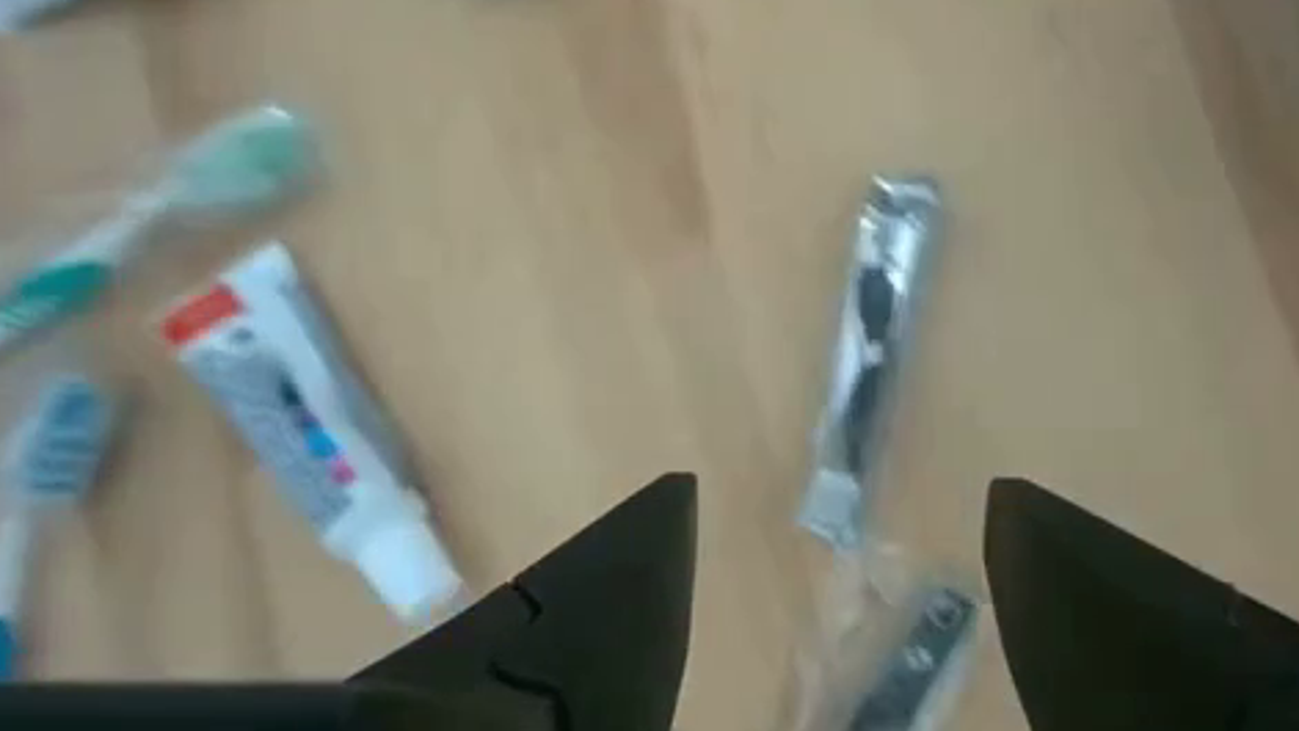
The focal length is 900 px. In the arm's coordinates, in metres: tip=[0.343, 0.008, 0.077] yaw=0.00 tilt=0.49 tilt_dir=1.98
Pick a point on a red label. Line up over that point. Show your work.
Red label: pixel (216, 304)
Where the gripper would land: (908, 473)
Offset right in the picture ≈ -0.169 m
Offset up in the picture ≈ 0.040 m
Picture right, in the arm's axes = (cos(yaw), sin(yaw)) = (cos(0.00), sin(0.00)) = (1.000, 0.000)
Picture up, in the arm's axes = (-sin(yaw), cos(yaw)) = (0.000, 1.000)
Move = offset right * picture right + offset up * picture up = -0.169 * (1.000, 0.000) + 0.040 * (0.000, 1.000) = (-0.169, 0.040) m
New position = tip + move = (0.343, 0.008) + (-0.169, 0.040) = (0.174, 0.048) m
Length of the move = sqrt((-0.169)^2 + 0.040^2) = 0.174 m
Lined up before the move (within 0.02 m)? 0.174 >= 0.02, so no
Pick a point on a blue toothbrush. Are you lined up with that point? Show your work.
Blue toothbrush: pixel (51, 459)
Where the gripper would land: (908, 473)
Offset right in the picture ≈ -0.218 m
Offset up in the picture ≈ 0.001 m
Picture right, in the arm's axes = (cos(yaw), sin(yaw)) = (cos(0.00), sin(0.00)) = (1.000, 0.000)
Picture up, in the arm's axes = (-sin(yaw), cos(yaw)) = (0.000, 1.000)
Move = offset right * picture right + offset up * picture up = -0.218 * (1.000, 0.000) + 0.001 * (0.000, 1.000) = (-0.218, 0.001) m
New position = tip + move = (0.343, 0.008) + (-0.218, 0.001) = (0.125, 0.009) m
Length of the move = sqrt((-0.218)^2 + 0.001^2) = 0.218 m
Lined up (within 0.02 m)? 0.218 >= 0.02, so no
